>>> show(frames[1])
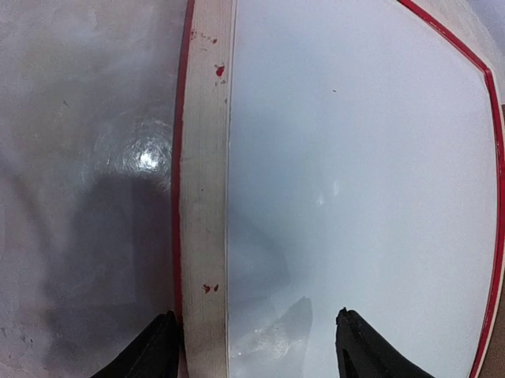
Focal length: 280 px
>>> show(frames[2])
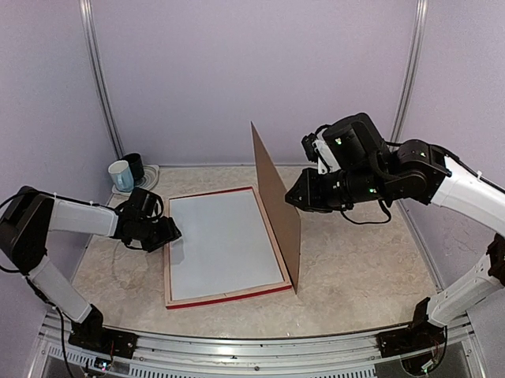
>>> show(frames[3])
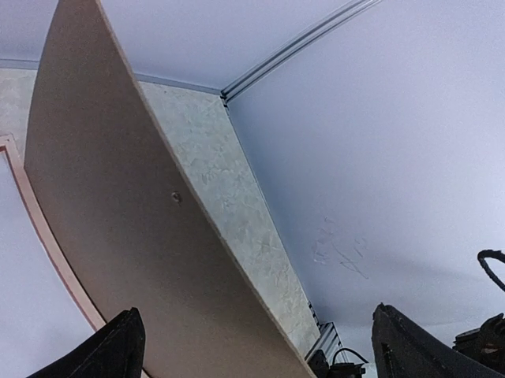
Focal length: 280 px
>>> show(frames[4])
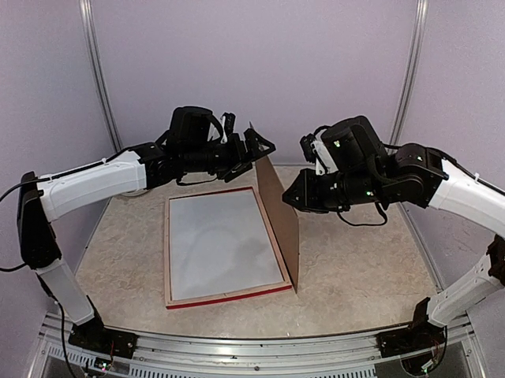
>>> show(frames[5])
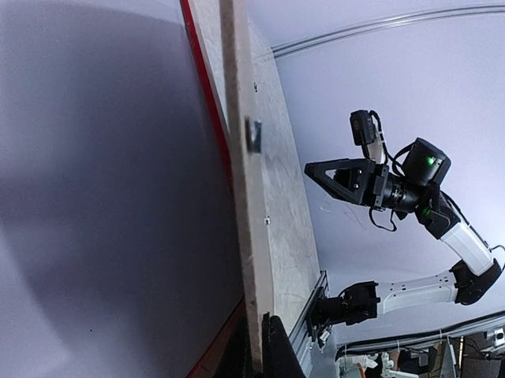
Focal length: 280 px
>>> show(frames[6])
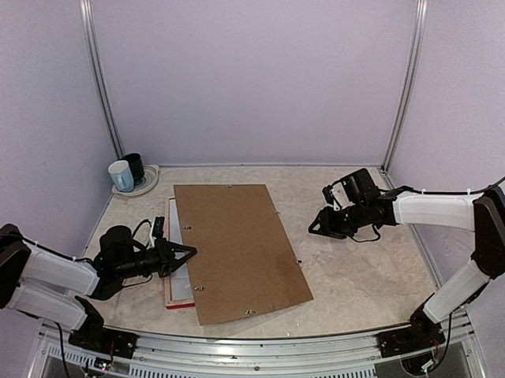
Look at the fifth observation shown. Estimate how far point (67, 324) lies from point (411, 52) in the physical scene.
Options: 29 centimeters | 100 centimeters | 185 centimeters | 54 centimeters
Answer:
100 centimeters
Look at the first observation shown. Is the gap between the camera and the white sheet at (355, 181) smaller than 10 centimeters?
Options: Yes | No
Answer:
No
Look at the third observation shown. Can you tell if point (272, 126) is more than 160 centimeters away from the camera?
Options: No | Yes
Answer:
No
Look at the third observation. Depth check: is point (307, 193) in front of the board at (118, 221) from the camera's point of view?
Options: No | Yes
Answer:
No
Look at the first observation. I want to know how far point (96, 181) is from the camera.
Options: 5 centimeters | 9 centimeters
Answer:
9 centimeters
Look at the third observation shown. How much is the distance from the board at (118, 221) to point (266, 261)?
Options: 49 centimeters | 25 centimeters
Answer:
49 centimeters
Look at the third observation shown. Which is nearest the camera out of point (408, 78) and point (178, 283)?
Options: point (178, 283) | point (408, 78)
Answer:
point (178, 283)
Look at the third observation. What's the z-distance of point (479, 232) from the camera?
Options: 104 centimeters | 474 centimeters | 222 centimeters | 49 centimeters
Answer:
49 centimeters
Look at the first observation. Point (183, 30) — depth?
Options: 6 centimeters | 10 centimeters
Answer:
10 centimeters
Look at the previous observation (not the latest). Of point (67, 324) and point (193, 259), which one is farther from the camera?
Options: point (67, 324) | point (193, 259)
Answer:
point (193, 259)
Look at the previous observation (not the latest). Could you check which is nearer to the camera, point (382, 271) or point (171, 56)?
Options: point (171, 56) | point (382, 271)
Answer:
point (171, 56)
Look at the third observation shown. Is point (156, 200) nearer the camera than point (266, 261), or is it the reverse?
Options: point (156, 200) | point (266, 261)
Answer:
point (156, 200)
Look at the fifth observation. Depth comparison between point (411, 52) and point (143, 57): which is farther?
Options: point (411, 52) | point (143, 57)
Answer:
point (411, 52)
